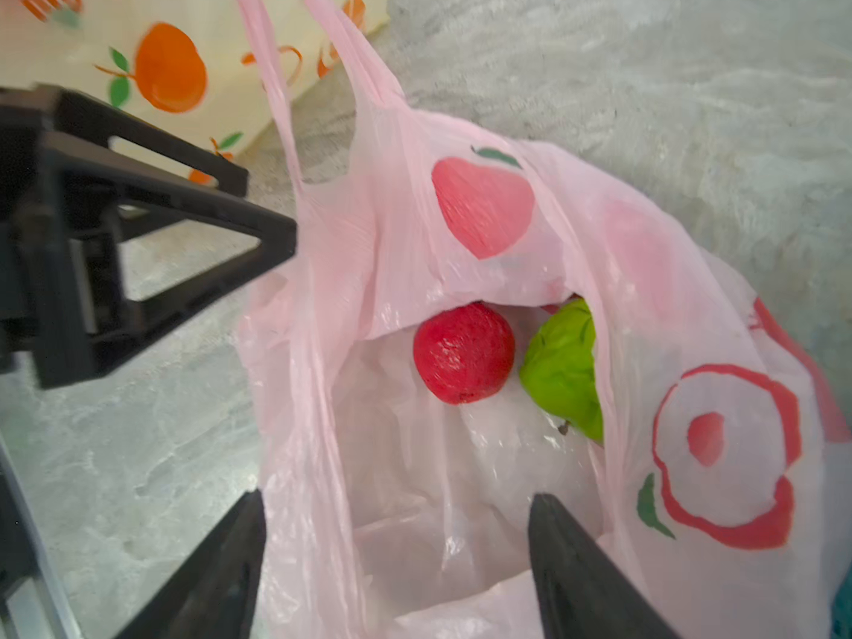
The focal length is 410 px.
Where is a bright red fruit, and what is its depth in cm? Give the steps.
Pixel: (464, 342)
Endpoints: (417, 369), (514, 339)
Size in pixels = √((514 - 417)² + (369 - 339)²) = 102 px
Real size ≈ 6.0 cm
Depth = focal length · real size / size in pixels = 410 · 6.0 / 102 = 24.1 cm
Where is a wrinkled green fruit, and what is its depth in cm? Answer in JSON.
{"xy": [557, 375], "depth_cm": 21.7}
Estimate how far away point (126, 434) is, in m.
0.31
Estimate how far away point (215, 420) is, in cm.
30.2
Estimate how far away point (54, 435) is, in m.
0.32
